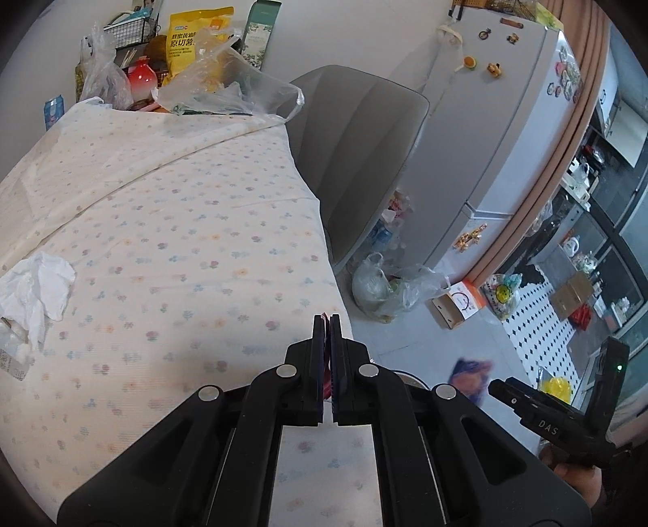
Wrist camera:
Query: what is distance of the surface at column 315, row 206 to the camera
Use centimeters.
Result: about 29.0 centimeters
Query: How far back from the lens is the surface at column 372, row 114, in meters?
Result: about 0.560 meters
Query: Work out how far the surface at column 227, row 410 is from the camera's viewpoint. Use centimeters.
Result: about 6.5 centimeters
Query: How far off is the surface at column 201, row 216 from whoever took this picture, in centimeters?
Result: about 22.5 centimeters
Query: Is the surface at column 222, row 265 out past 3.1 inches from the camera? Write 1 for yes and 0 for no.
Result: 1
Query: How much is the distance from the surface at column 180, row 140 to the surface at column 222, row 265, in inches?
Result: about 11.0 inches
